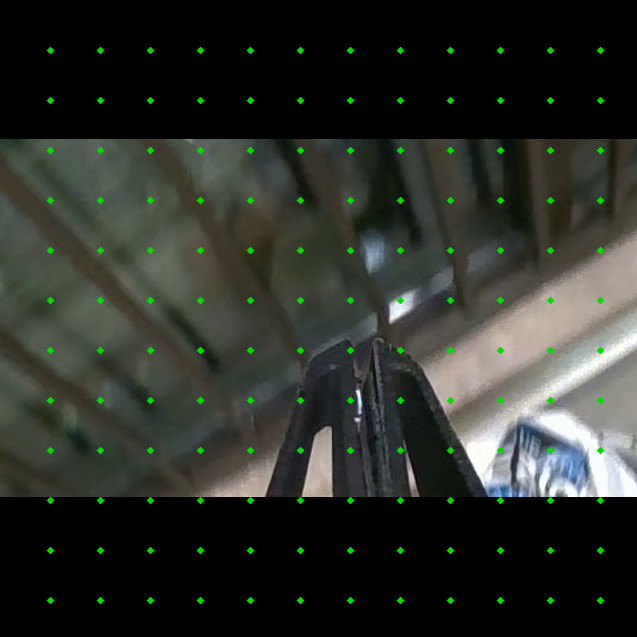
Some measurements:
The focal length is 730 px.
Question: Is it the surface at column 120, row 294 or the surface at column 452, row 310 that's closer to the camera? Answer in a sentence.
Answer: Of the surface at column 452, row 310 and the surface at column 120, row 294, the one nearer the lens is the surface at column 120, row 294.

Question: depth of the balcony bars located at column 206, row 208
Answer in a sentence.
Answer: The range from the camera to the balcony bars located at column 206, row 208 is 820 mm.

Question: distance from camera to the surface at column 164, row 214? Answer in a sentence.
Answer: The distance between the lens and the surface at column 164, row 214 is 817 mm.

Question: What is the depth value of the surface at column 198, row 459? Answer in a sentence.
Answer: The camera's distance to the surface at column 198, row 459 comes out to 1169 mm.

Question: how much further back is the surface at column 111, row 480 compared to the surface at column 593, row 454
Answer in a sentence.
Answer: The depth of the surface at column 111, row 480 minus the depth of the surface at column 593, row 454 comes out to 221 mm.

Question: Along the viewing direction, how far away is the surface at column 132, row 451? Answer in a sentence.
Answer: The estimated depth of the surface at column 132, row 451 from the camera is 1037 mm.

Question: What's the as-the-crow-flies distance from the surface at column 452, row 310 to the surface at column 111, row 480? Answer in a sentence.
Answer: The surface at column 452, row 310 and the surface at column 111, row 480 are 597 mm apart.

